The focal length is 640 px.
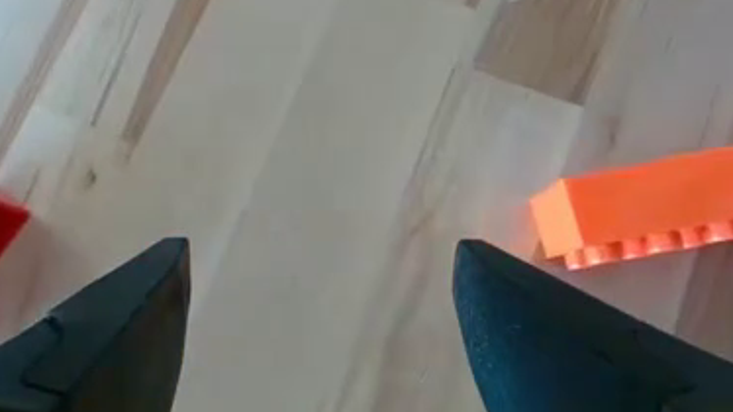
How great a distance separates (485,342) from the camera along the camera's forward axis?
99 mm

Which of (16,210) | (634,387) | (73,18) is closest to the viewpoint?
(634,387)

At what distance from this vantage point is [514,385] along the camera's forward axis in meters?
0.09

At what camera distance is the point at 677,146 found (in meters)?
0.21

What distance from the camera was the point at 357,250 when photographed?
204 mm

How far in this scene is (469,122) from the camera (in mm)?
214

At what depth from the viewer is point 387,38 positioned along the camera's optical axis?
21.9 centimetres

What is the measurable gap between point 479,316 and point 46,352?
6.2 cm

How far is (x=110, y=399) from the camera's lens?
0.07 meters

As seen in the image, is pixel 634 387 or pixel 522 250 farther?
pixel 522 250

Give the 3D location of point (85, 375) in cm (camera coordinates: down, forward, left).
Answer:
(1.7, 6.0, 2.8)

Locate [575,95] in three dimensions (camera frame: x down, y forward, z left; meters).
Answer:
(-0.037, 0.218, -0.067)

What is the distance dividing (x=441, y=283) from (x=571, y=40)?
0.09 meters

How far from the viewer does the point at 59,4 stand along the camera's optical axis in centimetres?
21.8

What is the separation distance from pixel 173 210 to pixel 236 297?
0.04 metres

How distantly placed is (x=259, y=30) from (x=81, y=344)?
0.17 meters

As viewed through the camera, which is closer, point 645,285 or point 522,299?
point 522,299

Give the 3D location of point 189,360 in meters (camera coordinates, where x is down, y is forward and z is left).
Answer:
(0.048, 0.194, 0.055)

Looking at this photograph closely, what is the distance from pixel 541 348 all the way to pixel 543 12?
0.547ft

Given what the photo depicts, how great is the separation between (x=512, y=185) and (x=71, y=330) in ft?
0.54

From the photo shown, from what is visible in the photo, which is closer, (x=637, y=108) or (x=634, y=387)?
(x=634, y=387)

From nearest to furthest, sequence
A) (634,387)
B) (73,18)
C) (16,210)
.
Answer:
(634,387)
(16,210)
(73,18)

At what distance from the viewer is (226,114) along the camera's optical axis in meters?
0.21
